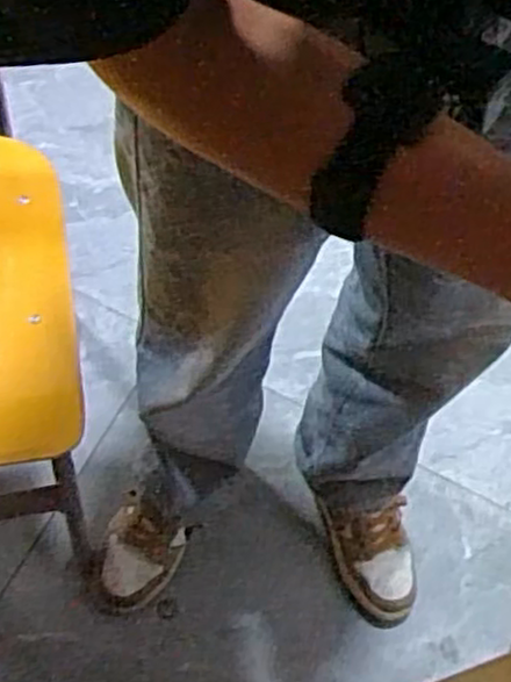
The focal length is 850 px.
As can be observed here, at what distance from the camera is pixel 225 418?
815 mm

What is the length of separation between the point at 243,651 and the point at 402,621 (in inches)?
7.90

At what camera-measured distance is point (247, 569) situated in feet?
3.590

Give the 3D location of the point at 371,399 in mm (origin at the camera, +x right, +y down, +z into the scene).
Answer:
(119, 60, 883)

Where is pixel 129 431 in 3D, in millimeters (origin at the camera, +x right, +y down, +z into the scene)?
(-173, 125, 1158)

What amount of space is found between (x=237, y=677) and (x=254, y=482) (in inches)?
9.59

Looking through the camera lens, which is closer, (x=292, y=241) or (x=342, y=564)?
(x=292, y=241)

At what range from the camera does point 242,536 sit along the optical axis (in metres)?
1.110

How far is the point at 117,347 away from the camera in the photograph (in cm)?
121.5

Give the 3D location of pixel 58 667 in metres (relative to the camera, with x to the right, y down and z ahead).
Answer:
(-0.236, 0.392, 1.008)

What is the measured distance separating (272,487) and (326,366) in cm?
27.2

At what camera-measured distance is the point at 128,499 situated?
1.034 m

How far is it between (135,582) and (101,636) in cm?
9.3

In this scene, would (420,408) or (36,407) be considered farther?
(420,408)

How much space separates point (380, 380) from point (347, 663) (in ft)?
1.290

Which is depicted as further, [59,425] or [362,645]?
[362,645]

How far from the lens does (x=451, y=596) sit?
1089 millimetres

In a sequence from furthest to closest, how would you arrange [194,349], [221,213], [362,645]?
[362,645], [194,349], [221,213]

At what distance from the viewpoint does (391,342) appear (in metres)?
0.820

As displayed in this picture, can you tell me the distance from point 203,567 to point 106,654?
0.160 m

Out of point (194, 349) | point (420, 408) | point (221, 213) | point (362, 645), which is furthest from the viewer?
point (362, 645)

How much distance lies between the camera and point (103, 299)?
1231 mm

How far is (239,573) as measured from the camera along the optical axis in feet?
3.582
